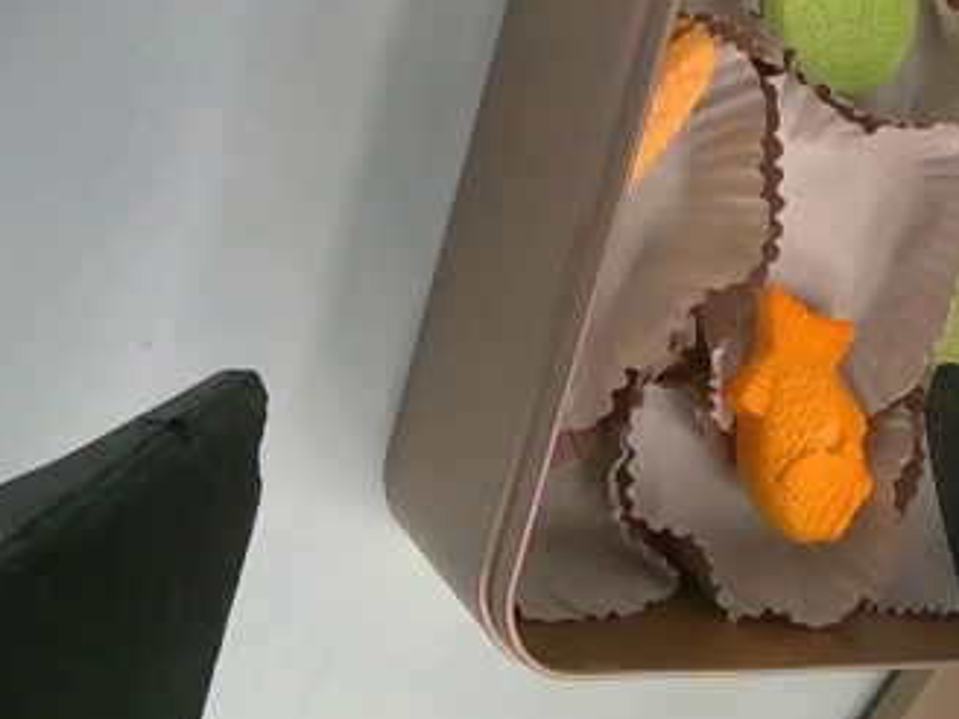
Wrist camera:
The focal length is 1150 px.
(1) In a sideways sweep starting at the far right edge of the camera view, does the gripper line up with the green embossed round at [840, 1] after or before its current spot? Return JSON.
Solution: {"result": "before"}
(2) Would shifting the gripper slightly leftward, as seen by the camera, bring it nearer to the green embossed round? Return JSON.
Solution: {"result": "no"}
